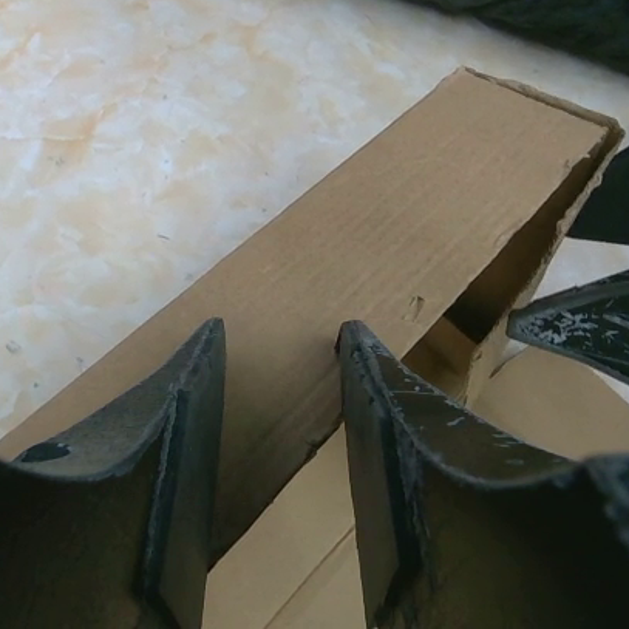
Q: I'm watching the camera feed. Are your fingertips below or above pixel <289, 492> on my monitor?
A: above
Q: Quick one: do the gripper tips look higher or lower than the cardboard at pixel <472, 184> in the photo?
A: lower
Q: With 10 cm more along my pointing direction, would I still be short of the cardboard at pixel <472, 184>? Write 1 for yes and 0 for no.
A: 0
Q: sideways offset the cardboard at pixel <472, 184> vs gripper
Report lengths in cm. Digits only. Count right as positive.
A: 5.8
